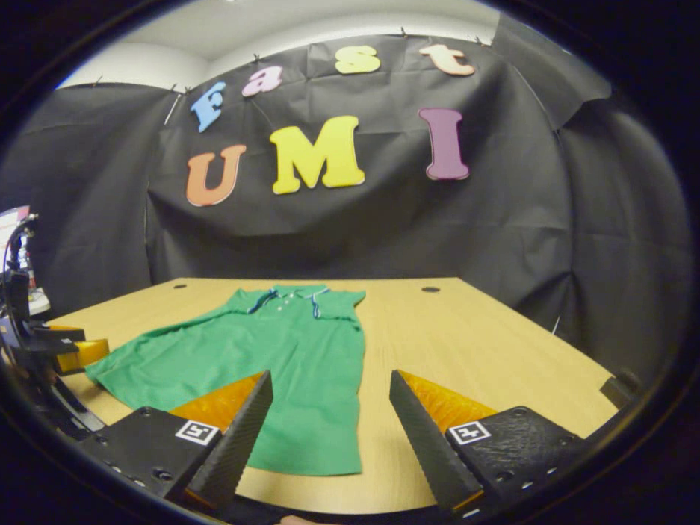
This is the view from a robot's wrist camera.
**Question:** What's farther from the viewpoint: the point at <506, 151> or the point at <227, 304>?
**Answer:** The point at <506, 151>.

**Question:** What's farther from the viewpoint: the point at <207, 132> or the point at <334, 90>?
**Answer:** The point at <207, 132>.

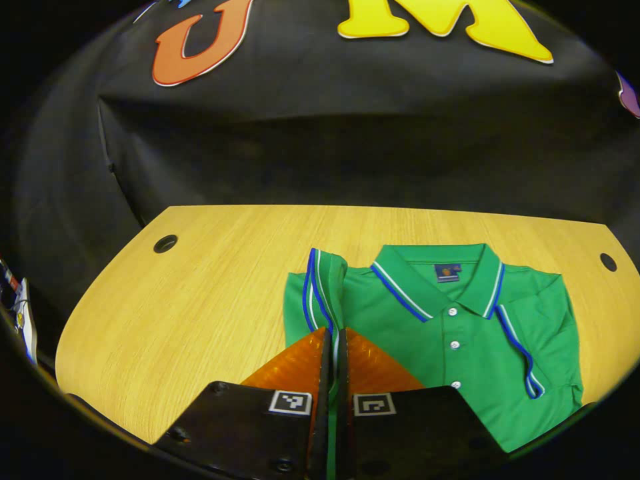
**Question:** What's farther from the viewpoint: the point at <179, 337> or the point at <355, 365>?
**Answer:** The point at <179, 337>.

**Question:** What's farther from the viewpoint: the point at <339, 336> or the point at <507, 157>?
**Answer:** The point at <507, 157>.

